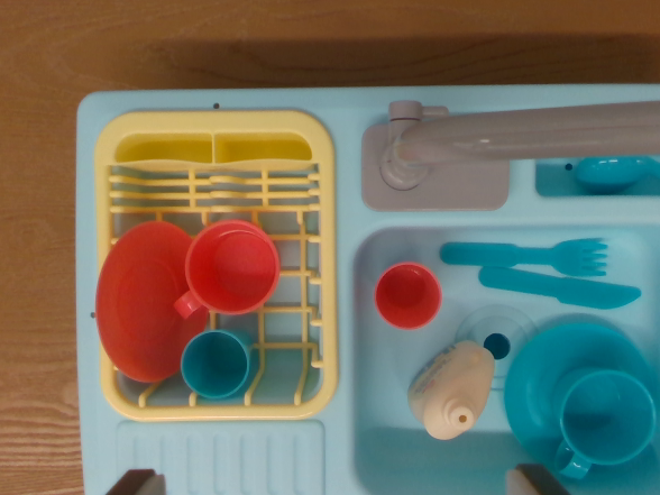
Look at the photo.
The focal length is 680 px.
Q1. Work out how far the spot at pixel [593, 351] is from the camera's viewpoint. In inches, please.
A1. 17.9 in

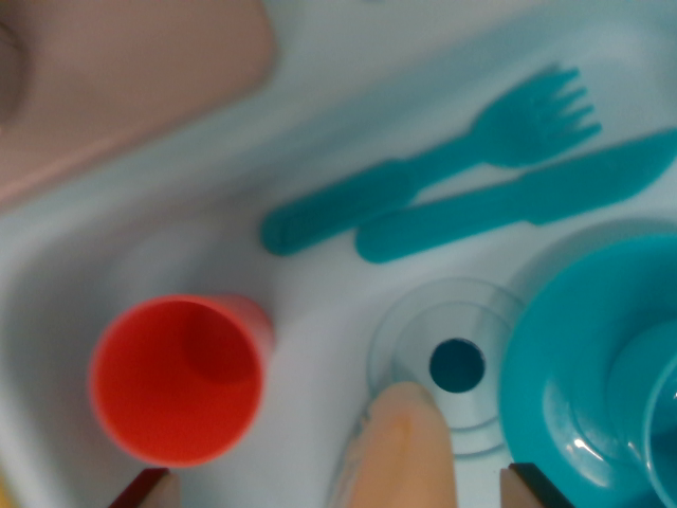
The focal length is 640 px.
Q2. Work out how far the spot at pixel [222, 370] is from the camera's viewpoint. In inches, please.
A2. 8.1 in

